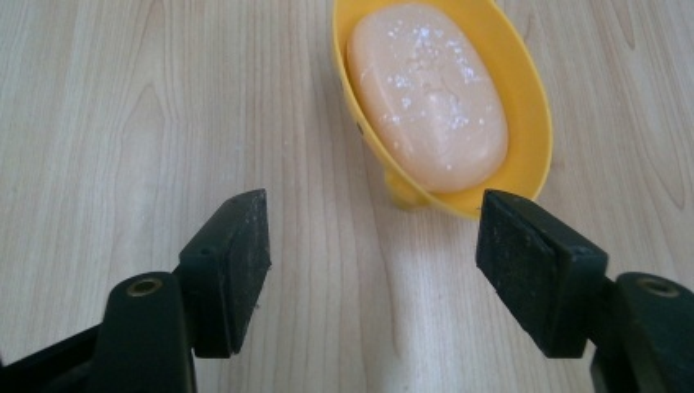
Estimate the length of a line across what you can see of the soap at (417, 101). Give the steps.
Physical size: about 5.5 cm
Edges: (372, 124), (485, 68)
Size in pixels = sqrt((485 - 372)^2 + (124 - 68)^2) = 126 px
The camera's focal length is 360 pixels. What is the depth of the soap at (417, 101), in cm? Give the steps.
Depth = focal length * physical size / size in pixels = 360 * 5.5 / 126 = 15.7 cm
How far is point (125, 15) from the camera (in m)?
0.210
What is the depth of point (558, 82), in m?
0.203
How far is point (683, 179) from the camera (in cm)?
18.8
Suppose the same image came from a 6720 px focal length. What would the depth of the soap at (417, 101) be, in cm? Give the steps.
Depth = focal length * physical size / size in pixels = 6720 * 5.5 / 126 = 293.3 cm
